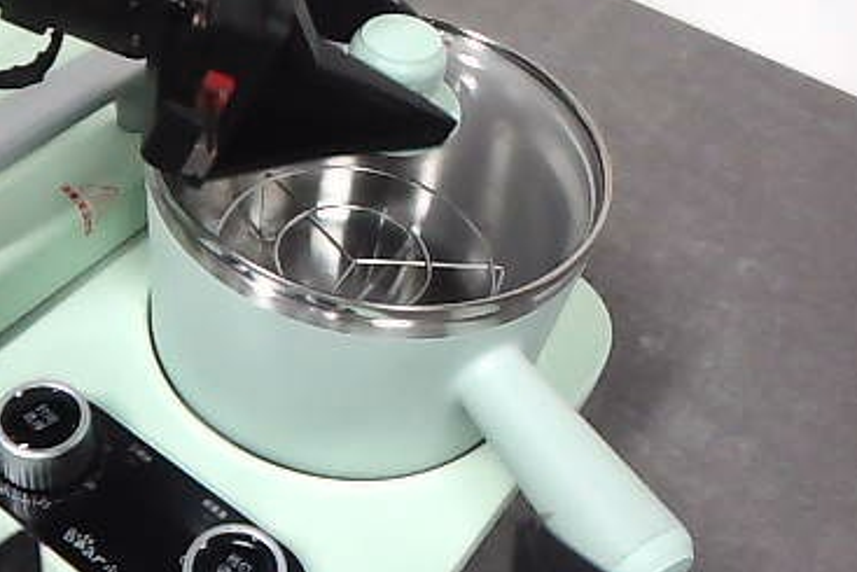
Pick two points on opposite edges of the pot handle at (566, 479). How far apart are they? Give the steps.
Actual span ≈ 2.9 cm
Edge pixels: (535, 509), (606, 442)
Span in the image = √((606 - 535)² + (509 - 442)²) = 98 px
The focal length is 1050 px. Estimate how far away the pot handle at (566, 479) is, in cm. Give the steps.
Depth = focal length · actual span / span in the image = 1050 · 2.9 / 98 = 31.1 cm
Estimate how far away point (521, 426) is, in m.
0.323
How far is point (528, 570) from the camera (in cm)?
11.2
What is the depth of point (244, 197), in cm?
41.4
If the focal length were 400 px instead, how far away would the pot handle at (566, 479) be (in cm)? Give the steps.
Depth = focal length · actual span / span in the image = 400 · 2.9 / 98 = 11.8 cm
